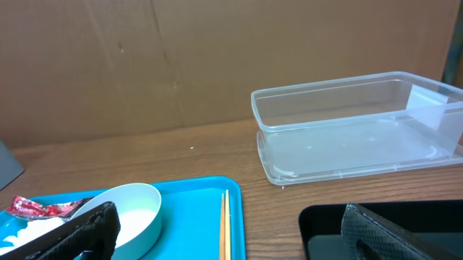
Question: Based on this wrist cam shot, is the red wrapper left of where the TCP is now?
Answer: yes

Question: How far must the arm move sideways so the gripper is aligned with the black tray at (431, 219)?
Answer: From here, 22.1 centimetres to the right.

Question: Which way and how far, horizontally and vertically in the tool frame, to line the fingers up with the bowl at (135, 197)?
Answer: Move 14.4 centimetres to the left and 17.2 centimetres down.

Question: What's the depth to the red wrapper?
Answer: Looks like 36.8 centimetres.

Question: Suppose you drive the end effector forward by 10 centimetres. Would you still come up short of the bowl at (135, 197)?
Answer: yes

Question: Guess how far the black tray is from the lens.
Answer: Approximately 25.5 centimetres.

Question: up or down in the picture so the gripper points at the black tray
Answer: It's down.

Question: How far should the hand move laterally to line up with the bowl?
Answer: It comes to 14.4 centimetres to the left.

